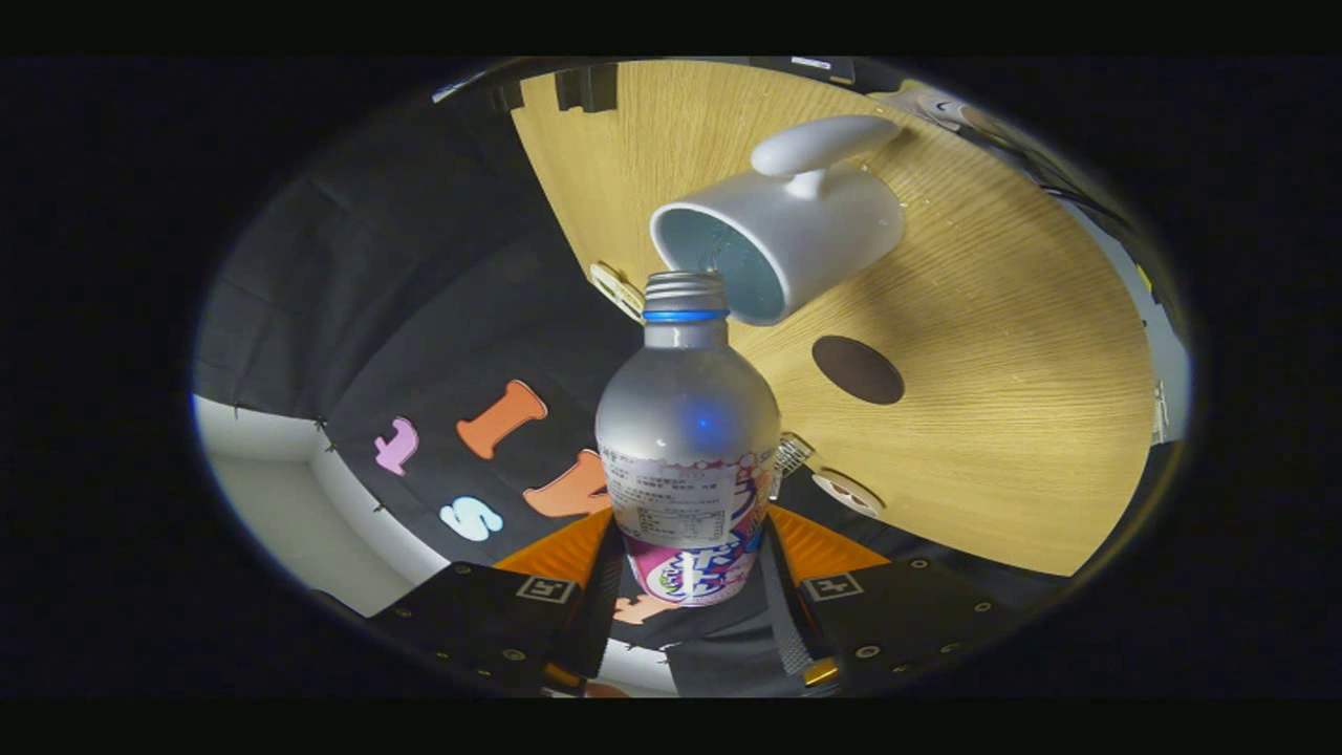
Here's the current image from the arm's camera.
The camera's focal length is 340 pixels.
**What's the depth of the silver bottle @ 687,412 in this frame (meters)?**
Its depth is about 0.091m.

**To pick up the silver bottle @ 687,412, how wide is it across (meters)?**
Around 0.056m, I'd say.

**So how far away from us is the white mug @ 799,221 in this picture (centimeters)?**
It's about 8.6cm away.

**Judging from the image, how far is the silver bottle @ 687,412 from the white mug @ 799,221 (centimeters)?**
Estimated: 7.3cm.

